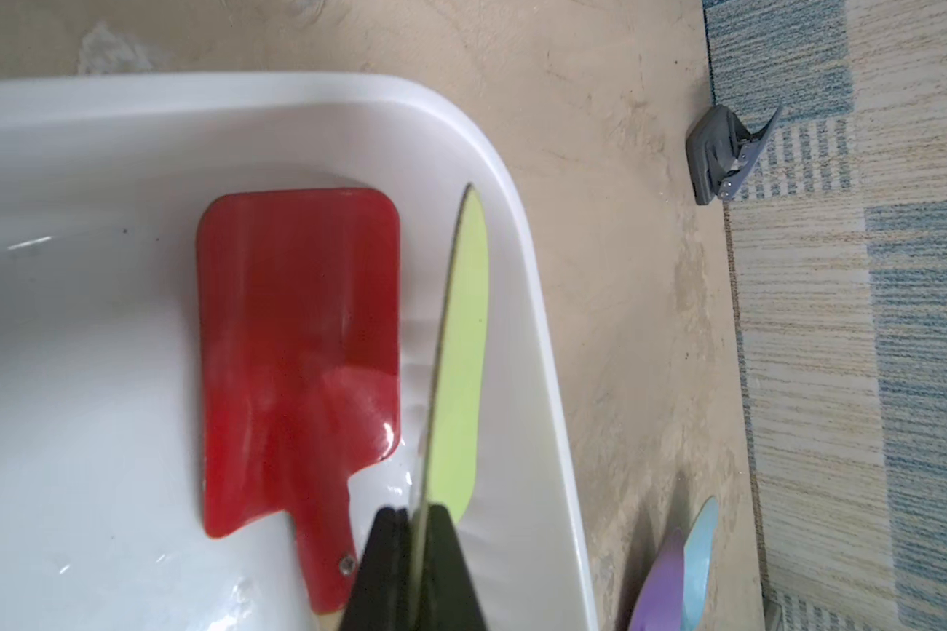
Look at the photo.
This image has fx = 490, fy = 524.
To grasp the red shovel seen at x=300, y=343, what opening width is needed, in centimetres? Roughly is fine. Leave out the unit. 6
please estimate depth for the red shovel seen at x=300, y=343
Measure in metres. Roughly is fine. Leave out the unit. 0.14
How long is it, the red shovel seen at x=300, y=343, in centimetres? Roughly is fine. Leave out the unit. 11
